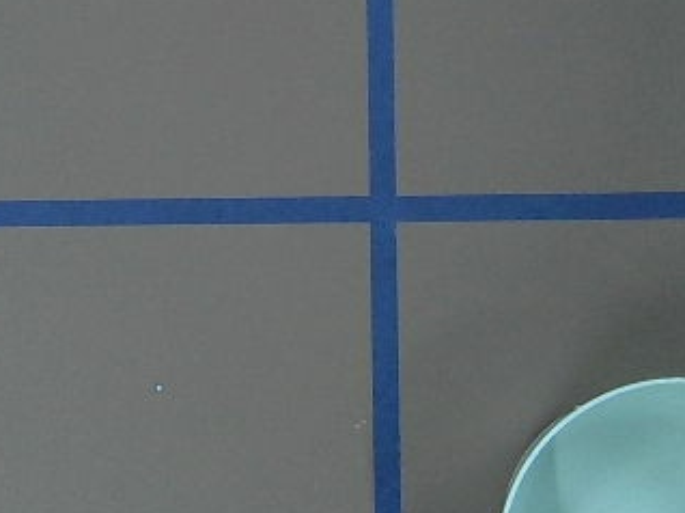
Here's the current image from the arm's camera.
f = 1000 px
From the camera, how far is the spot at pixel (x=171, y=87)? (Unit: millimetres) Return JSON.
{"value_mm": 378}
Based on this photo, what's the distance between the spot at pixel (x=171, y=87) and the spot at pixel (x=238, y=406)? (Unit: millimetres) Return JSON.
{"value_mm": 125}
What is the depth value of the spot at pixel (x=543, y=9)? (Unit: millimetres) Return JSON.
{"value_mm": 386}
